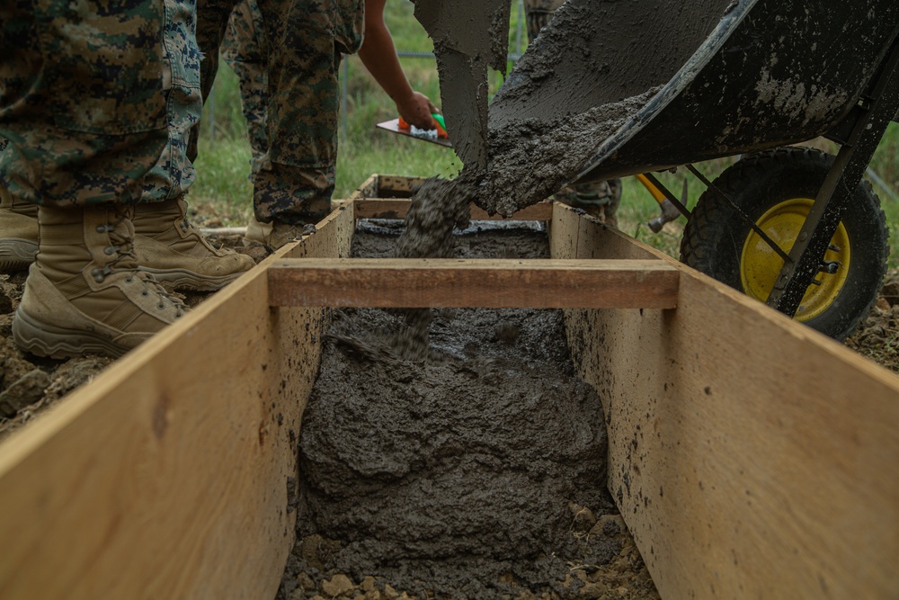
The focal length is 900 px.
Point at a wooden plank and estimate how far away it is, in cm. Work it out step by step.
Position in the image: (470, 283)
Edges: (269, 283), (675, 283)
Apparent size = 675 - 269 = 406 px
Physical size ≈ 49.4 cm
Depth = focal length * physical size / apparent size = 900 * 49.4 / 406 = 109.5 cm
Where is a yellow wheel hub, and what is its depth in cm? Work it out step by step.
Position in the image: (772, 264)
Edges: (756, 223), (835, 297)
Apparent size = sqrt((835 - 756)^2 + (297 - 223)^2) = 108 px
Physical size ≈ 19.1 cm
Depth = focal length * physical size / apparent size = 900 * 19.1 / 108 = 159.2 cm
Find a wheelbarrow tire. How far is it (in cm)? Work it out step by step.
Position in the image: (763, 206)
Edges: (704, 193), (882, 282)
Apparent size = sqrt((882 - 704)^2 + (282 - 193)^2) = 199 px
Physical size ≈ 34.0 cm
Depth = focal length * physical size / apparent size = 900 * 34.0 / 199 = 153.8 cm
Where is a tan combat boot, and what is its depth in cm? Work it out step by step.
Position in the image: (88, 287)
Edges: (88, 208), (90, 352)
Apparent size = sqrt((90 - 88)^2 + (352 - 208)^2) = 144 px
Physical size ≈ 19.5 cm
Depth = focal length * physical size / apparent size = 900 * 19.5 / 144 = 121.9 cm
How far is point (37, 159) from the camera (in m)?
1.115
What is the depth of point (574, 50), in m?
1.904
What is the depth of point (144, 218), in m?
1.320
